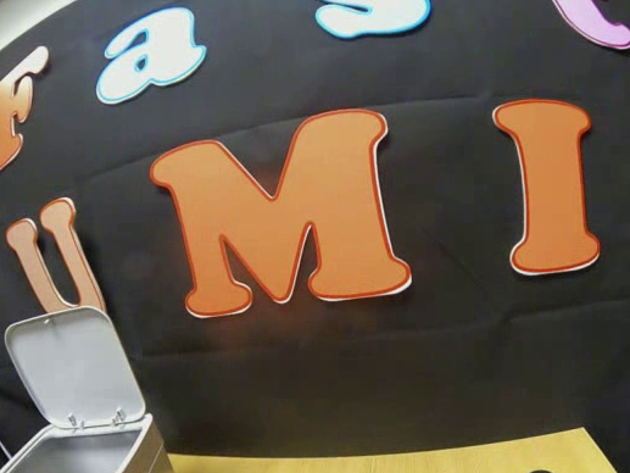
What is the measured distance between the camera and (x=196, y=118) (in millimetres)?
563

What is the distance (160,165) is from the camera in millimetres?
578

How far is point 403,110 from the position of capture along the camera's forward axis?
20.09 inches

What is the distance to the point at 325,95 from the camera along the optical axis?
523mm

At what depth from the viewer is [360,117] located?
52.5cm

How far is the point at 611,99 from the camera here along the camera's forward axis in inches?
16.88
